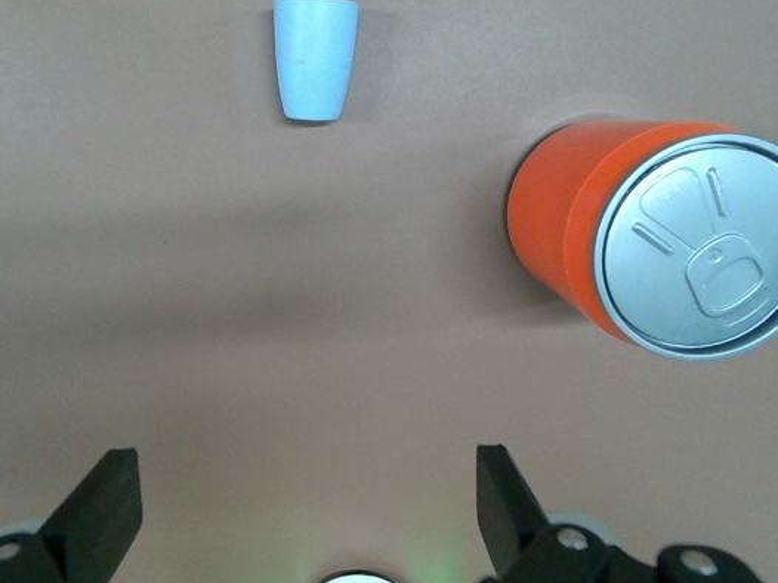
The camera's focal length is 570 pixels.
(1) What's the sideways correction so the jaws line up with the brushed grey metal lid at pixel 709,252, in cm?
Solution: 27.1 cm right
(2) wrist camera: gripper needs up or down to point at the brushed grey metal lid at pixel 709,252?
Solution: up
(3) How far to go forward till I'm level with the brushed grey metal lid at pixel 709,252, in cm?
Solution: about 24.3 cm
